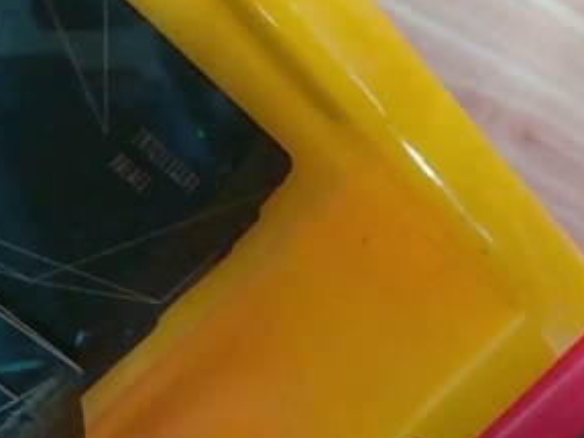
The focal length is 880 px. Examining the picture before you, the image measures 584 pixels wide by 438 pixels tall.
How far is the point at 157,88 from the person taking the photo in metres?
0.14

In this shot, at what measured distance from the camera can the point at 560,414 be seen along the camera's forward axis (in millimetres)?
116

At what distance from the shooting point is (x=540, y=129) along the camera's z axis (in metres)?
0.19

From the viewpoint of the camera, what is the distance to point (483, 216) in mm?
111

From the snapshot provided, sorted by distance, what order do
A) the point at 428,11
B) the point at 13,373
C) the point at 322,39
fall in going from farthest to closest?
the point at 428,11
the point at 13,373
the point at 322,39

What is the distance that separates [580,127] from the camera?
192 millimetres

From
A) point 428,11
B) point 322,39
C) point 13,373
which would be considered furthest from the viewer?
point 428,11

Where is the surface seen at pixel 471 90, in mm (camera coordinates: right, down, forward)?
(37, -26, 185)

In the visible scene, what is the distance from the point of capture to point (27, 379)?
143 mm

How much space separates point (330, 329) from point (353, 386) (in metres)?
0.01

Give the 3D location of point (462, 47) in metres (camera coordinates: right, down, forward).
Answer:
(0.035, -0.034, 0.182)

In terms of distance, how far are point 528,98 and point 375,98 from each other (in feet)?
0.29

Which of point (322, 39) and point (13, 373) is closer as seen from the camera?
point (322, 39)

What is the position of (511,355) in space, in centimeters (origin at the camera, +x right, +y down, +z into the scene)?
(2.9, 1.8, 11.4)

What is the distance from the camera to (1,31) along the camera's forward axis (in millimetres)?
134

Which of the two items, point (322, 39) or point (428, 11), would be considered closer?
point (322, 39)

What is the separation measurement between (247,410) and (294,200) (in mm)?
37

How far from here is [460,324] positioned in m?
0.12

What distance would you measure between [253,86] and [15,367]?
5.9 cm

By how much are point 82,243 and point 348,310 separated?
0.145ft

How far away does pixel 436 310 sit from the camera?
0.12m
